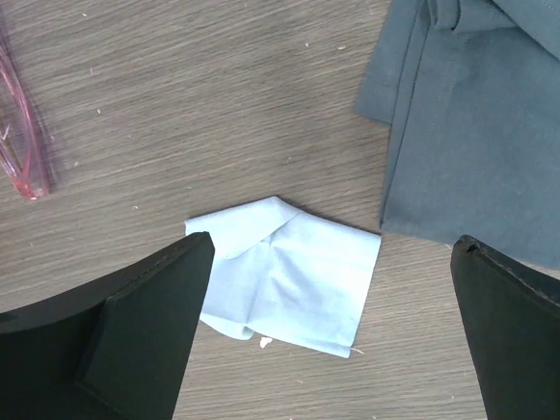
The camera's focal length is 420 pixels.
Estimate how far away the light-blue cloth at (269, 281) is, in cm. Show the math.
Physical span ~ 8.5 cm
Edges: (256, 332), (290, 204)
Span in pixels = sqrt((290 - 256)**2 + (332 - 204)**2) = 132 px
Depth = focal length * physical span / span in pixels = 420 * 8.5 / 132 = 27.0 cm
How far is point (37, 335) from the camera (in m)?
0.065
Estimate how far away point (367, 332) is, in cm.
27.9
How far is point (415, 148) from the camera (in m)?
0.249
